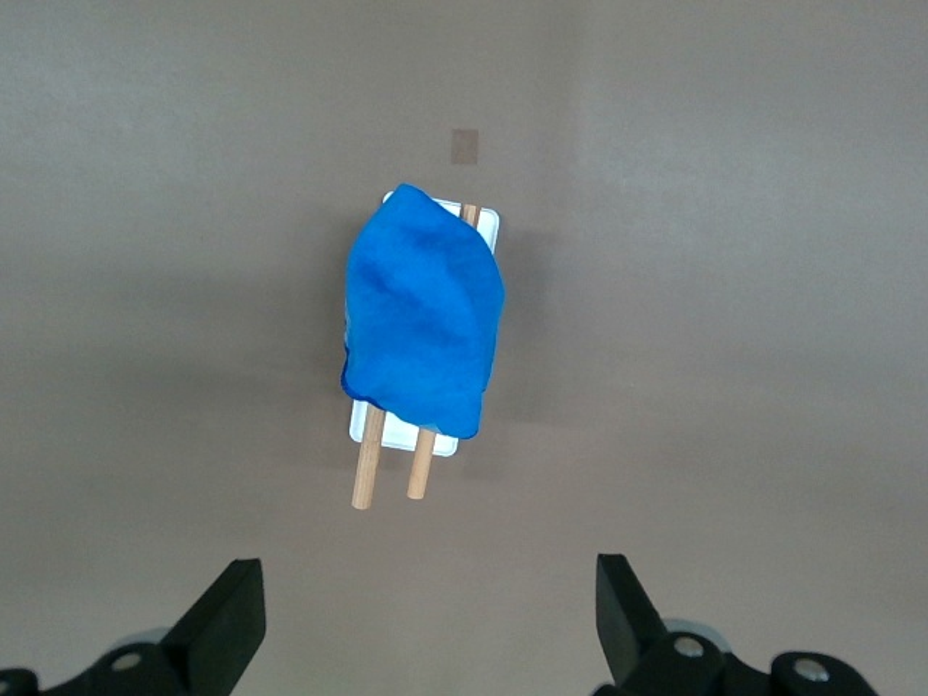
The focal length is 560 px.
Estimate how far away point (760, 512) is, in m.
0.59
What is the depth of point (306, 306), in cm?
52.5
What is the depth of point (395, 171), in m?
0.50
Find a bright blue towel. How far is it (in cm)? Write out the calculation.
Location: (424, 308)
Edge pixels: (402, 418), (439, 205)
Apparent span = sqrt((439 - 402)^2 + (418 - 205)^2) = 216 px
True span: about 15.0 cm
Depth = focal length * true span / apparent span = 560 * 15.0 / 216 = 38.9 cm
